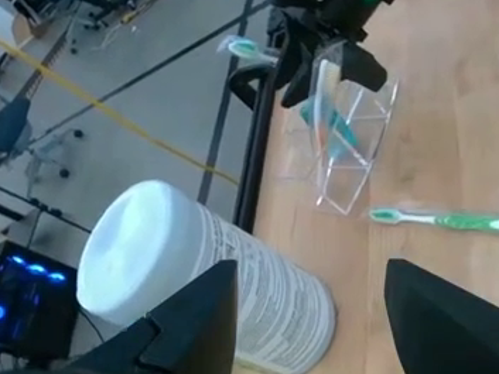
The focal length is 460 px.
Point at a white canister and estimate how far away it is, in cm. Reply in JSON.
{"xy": [160, 239], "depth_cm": 30.0}
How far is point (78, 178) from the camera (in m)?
3.31
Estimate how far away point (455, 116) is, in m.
0.46
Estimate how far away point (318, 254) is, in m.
0.48
